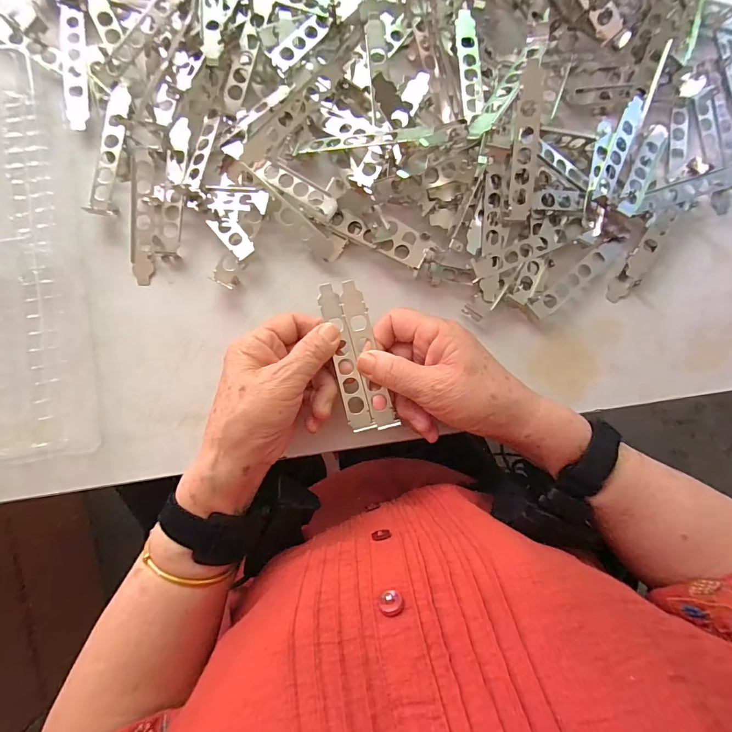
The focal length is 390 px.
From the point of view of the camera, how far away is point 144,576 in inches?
10.33

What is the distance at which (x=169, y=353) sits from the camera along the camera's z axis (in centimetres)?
34.1

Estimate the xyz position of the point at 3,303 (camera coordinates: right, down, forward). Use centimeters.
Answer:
(-30.8, -5.3, 33.3)

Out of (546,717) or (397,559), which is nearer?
(546,717)

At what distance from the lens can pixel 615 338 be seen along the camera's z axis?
0.362 meters

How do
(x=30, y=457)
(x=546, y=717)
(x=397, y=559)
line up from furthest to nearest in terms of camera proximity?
(x=30, y=457) > (x=397, y=559) > (x=546, y=717)

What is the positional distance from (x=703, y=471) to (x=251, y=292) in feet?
4.369

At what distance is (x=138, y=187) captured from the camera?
1.120 ft

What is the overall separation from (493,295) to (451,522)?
19.4 cm

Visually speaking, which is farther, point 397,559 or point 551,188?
point 551,188

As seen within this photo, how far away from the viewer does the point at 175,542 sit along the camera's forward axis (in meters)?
0.261

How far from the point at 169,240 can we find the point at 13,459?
8.47 inches

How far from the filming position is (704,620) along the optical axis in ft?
0.809

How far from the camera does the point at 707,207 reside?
37.0 cm

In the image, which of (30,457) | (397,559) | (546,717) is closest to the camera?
(546,717)

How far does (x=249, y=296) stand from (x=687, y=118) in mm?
440

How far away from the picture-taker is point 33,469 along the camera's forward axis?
32.7 centimetres

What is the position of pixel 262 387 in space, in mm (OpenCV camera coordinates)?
(-70, 15, 264)

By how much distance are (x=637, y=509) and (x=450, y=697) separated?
194 millimetres

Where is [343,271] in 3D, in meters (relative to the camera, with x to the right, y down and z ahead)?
(-0.020, -0.085, 0.352)

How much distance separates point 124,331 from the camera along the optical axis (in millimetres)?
342

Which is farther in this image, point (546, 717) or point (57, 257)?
point (57, 257)

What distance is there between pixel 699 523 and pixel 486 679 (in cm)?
20.9
